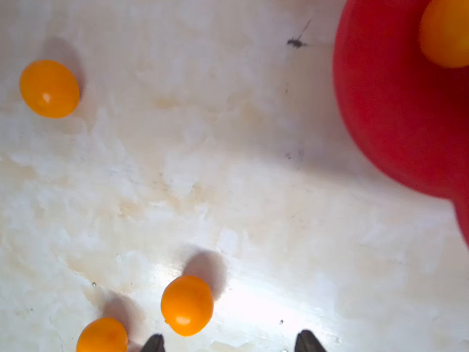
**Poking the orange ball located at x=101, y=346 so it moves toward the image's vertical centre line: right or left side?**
left

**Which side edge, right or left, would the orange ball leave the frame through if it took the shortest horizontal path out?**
left

